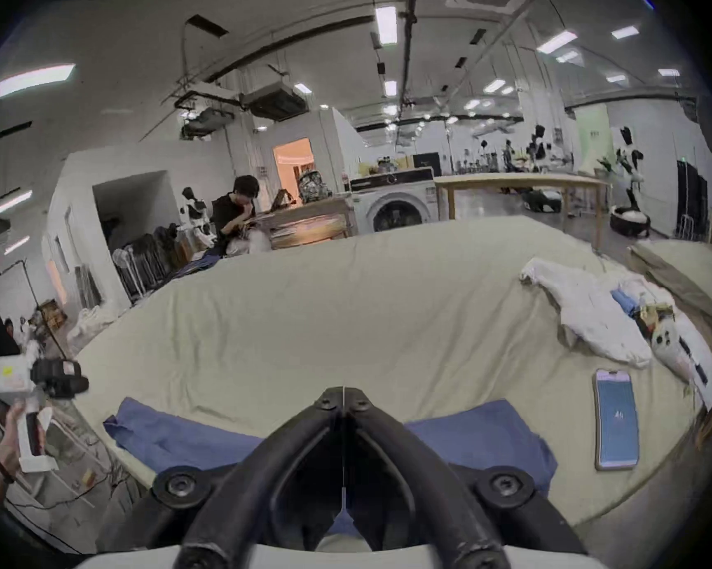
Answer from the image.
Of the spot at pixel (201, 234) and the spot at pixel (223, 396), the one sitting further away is the spot at pixel (201, 234).
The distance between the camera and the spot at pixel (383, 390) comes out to 31.2 centimeters.
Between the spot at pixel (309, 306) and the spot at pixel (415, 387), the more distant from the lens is the spot at pixel (309, 306).
